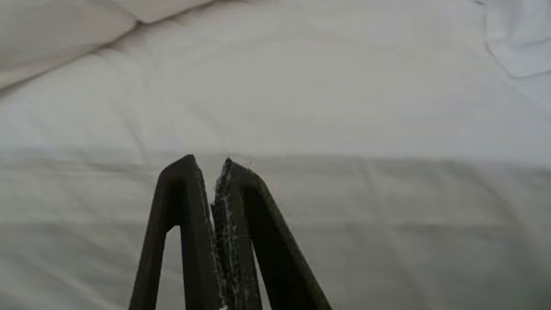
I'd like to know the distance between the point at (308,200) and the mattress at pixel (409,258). Approximately 102 millimeters.
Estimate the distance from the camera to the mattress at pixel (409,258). The depth is 509 millimeters.
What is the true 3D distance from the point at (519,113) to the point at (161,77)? Around 292 millimeters, point to point.
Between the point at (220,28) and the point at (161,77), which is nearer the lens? The nearer one is the point at (161,77).
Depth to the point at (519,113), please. The depth is 514 millimeters.
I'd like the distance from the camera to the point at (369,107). Depth: 509 millimeters.
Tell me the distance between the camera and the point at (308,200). Approximately 477 millimeters.
